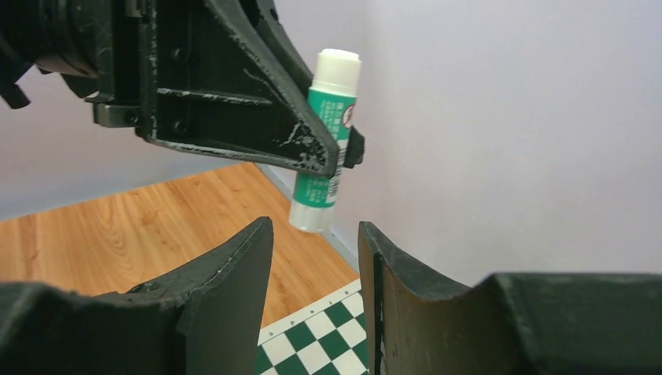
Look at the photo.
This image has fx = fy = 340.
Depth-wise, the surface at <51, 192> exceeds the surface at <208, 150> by 20 inches.
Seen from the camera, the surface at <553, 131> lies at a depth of 14 inches.
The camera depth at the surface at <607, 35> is 12 inches.
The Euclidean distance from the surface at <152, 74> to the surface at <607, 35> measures 15 inches.
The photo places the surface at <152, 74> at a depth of 5 inches.
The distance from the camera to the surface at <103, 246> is 23 inches.
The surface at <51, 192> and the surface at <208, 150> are 28 inches apart.
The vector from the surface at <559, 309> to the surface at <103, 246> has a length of 27 inches.
